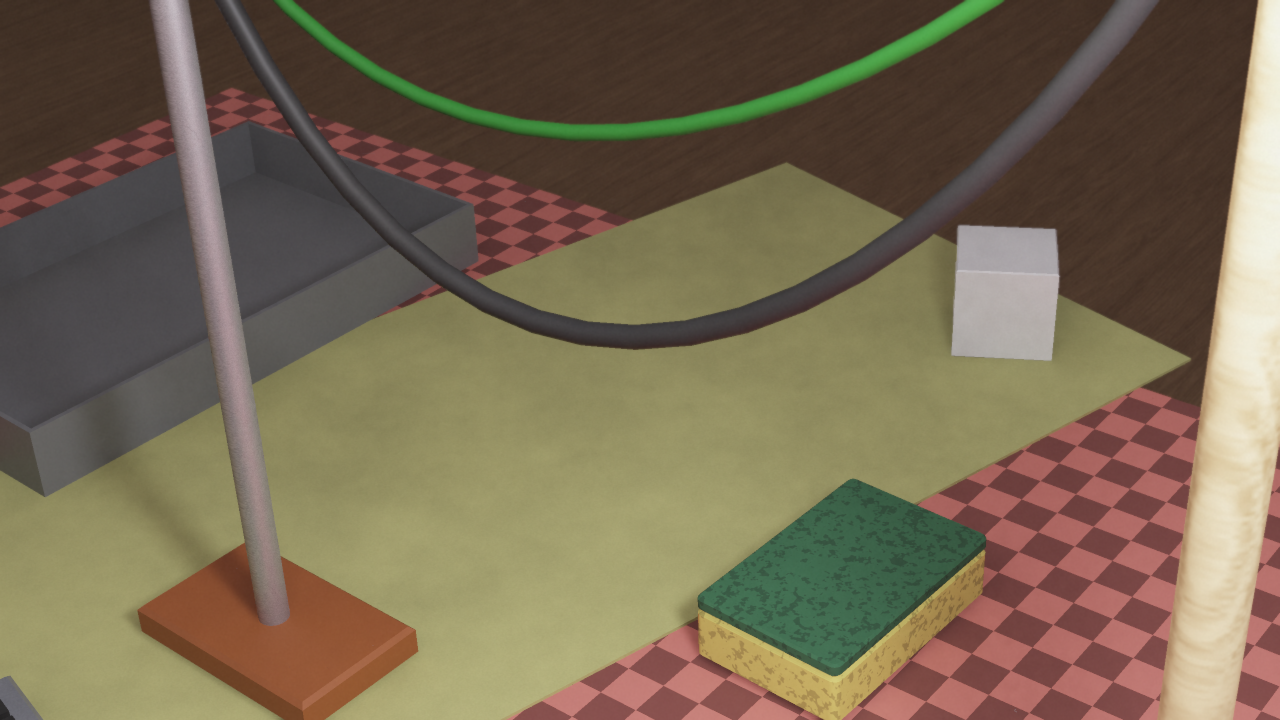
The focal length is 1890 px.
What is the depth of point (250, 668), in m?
0.72
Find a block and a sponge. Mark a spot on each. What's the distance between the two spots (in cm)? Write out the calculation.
Block: at (1005, 293), depth ≈ 90.5 cm
Sponge: at (841, 598), depth ≈ 72.2 cm
Difference in the image plane ≈ 15.8 cm
Depth difference = 90.5 - 72.2 = 18.3 cm
Distance = √(difference in the image plane² + depth difference²) = √(15.8² + 18.3²) = 24.2 cm
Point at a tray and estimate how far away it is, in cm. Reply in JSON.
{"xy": [141, 299], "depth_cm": 100.1}
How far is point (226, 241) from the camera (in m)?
0.66
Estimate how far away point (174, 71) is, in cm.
62.3
